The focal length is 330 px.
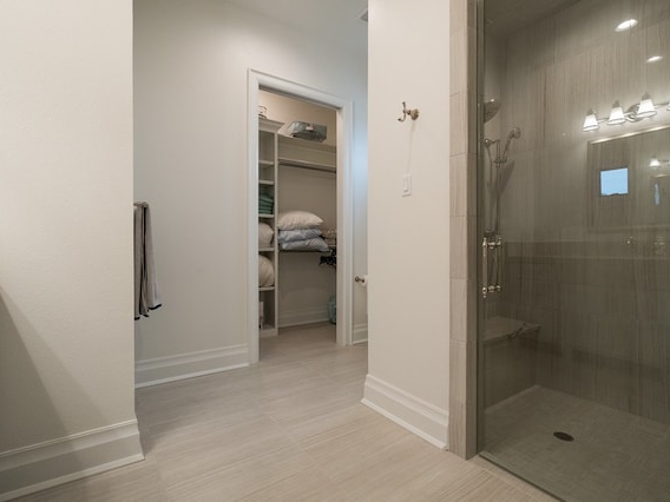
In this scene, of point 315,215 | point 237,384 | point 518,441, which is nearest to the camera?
point 518,441

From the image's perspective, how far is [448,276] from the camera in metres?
1.52

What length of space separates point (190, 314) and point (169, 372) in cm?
42

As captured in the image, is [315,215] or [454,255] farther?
[315,215]

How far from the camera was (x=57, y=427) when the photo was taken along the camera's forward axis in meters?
1.36

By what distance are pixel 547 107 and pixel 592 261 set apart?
0.67 metres

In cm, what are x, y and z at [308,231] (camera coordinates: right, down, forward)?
(-28, -21, 363)

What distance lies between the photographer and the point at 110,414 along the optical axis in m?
1.46

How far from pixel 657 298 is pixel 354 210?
231cm

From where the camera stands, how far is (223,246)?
2583 millimetres

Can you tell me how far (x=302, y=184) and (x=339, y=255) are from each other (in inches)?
52.3

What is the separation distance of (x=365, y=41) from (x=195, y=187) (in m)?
2.03

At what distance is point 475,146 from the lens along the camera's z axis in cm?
146

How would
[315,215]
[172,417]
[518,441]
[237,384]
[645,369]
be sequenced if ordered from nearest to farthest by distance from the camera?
[645,369], [518,441], [172,417], [237,384], [315,215]

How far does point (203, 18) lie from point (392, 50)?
1535mm

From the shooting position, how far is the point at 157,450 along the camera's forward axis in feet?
5.06

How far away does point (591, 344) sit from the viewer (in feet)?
4.37

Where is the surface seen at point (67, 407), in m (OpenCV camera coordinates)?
(-1.08, 0.63, 1.38)

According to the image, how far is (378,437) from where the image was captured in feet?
5.30

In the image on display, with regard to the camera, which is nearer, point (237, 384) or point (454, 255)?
point (454, 255)

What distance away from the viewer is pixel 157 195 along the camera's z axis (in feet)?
7.66

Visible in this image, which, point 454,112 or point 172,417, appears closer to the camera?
point 454,112

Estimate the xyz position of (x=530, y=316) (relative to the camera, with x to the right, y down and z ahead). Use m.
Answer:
(0.88, 0.30, 1.48)
